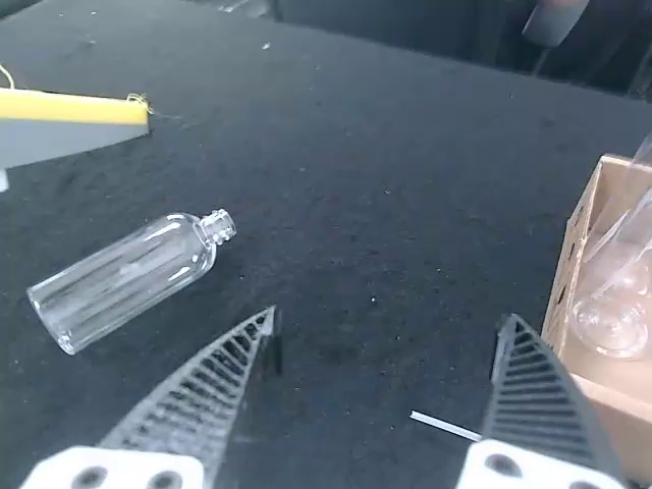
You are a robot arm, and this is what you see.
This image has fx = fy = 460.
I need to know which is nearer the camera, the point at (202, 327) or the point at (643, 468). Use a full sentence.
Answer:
From the camera's viewpoint, the closer of the point at (202, 327) and the point at (643, 468) is the point at (643, 468).
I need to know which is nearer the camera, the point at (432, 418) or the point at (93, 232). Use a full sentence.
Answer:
From the camera's viewpoint, the closer of the point at (432, 418) and the point at (93, 232) is the point at (432, 418).
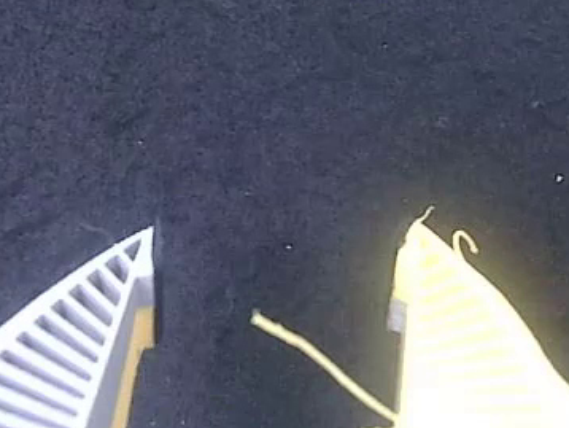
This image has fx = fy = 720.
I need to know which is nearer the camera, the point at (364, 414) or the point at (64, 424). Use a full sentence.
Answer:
From the camera's viewpoint, the closer of the point at (364, 414) and the point at (64, 424) is the point at (64, 424).
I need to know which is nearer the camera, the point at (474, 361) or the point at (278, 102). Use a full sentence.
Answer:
From the camera's viewpoint, the closer of the point at (474, 361) and the point at (278, 102) is the point at (474, 361).
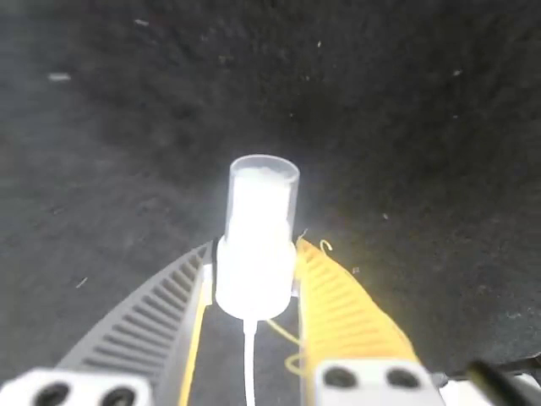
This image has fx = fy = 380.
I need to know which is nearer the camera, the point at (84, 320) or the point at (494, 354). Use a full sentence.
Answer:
From the camera's viewpoint, the closer of the point at (84, 320) and the point at (494, 354) is the point at (84, 320).
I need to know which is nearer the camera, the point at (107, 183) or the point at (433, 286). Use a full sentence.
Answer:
From the camera's viewpoint, the closer of the point at (107, 183) and the point at (433, 286) is the point at (107, 183).
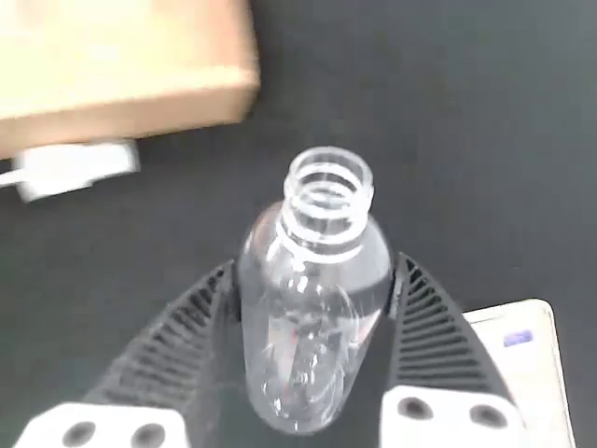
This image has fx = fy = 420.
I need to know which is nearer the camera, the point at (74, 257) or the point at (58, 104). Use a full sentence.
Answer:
From the camera's viewpoint, the closer of the point at (74, 257) and the point at (58, 104) is the point at (58, 104).
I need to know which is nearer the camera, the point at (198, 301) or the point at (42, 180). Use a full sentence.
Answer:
From the camera's viewpoint, the closer of the point at (198, 301) and the point at (42, 180) is the point at (198, 301).
